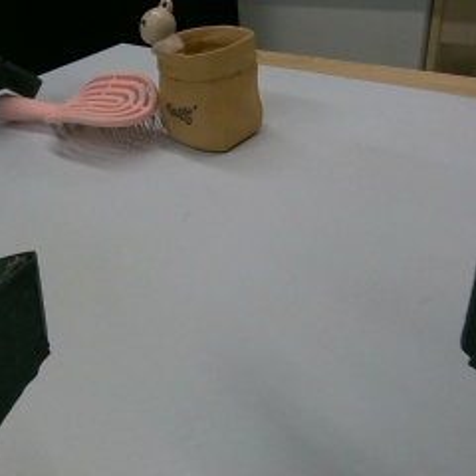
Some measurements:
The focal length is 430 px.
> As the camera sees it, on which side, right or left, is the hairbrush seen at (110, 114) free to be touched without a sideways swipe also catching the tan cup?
left
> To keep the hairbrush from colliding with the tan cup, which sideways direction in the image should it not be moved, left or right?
right
